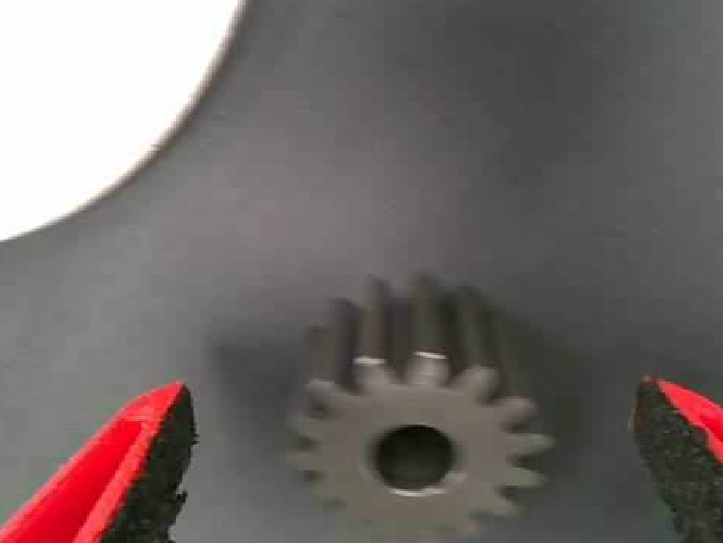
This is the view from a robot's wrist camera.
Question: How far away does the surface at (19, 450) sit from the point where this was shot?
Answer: Around 13.3 cm.

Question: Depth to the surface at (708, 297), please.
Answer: It's roughly 10.7 cm from the lens.

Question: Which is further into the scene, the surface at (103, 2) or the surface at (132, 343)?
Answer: The surface at (132, 343) is deeper.

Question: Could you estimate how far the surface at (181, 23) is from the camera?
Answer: 8.3 cm.

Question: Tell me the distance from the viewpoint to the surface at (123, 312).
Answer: It's 11.4 cm away.

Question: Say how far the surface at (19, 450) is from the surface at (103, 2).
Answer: That's roughly 10.3 cm.

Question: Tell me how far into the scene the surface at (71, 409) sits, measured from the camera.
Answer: 12.7 cm, roughly.

